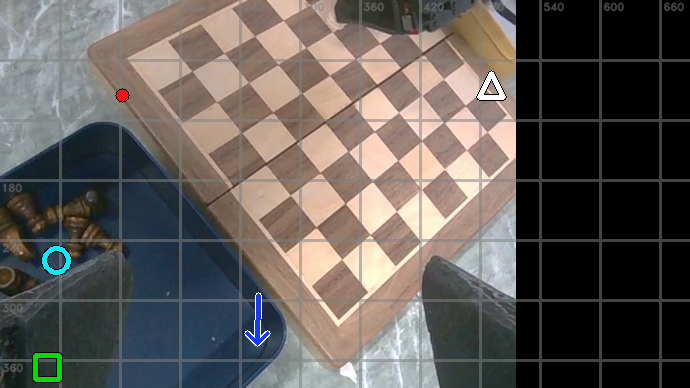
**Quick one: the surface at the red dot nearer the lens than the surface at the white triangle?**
yes

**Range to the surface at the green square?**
About 4 in.

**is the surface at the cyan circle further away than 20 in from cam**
no

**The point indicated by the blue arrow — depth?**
Around 14 in.

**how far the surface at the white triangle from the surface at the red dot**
About 13 in, straight-line.

